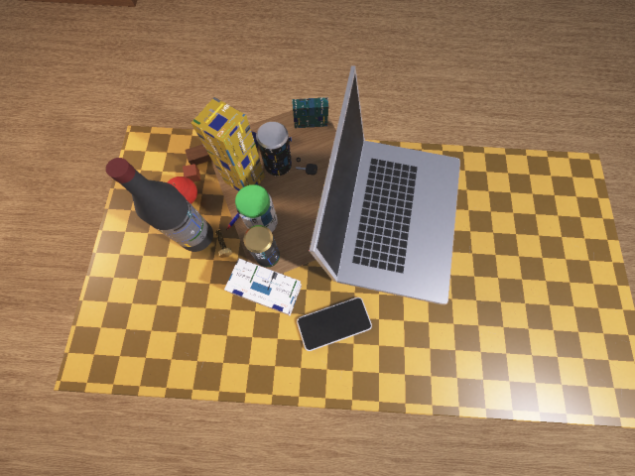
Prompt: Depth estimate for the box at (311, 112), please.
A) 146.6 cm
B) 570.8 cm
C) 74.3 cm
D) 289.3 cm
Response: C)

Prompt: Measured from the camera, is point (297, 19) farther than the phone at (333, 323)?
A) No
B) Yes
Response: B)

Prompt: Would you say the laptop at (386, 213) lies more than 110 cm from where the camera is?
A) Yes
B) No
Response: B)

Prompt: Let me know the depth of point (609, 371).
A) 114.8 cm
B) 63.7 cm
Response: B)

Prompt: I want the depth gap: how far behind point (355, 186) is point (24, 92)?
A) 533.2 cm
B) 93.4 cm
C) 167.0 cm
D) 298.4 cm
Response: B)

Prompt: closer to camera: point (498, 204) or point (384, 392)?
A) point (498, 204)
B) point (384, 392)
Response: B)

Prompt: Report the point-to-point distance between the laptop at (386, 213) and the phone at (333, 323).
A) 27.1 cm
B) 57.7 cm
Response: A)

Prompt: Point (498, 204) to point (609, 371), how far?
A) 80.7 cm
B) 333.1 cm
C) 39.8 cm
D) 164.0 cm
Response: C)

